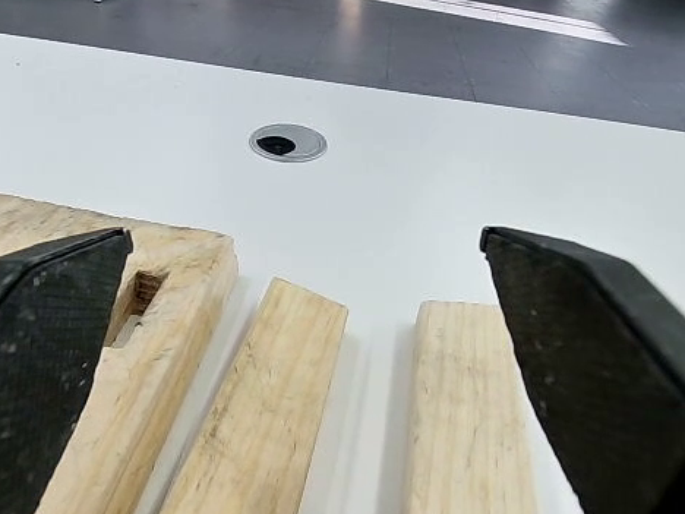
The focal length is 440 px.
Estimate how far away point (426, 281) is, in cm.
23.0
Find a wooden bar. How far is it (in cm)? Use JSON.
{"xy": [237, 486], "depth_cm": 12.8}
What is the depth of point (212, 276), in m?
0.188
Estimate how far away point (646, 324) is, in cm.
5.5
